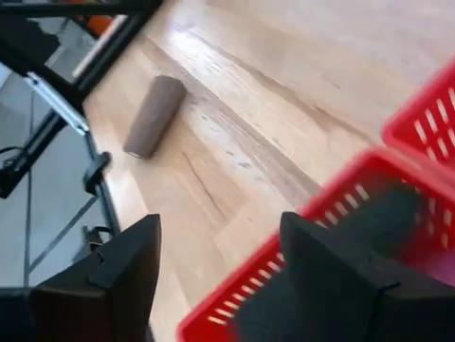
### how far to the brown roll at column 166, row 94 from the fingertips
29 centimetres.

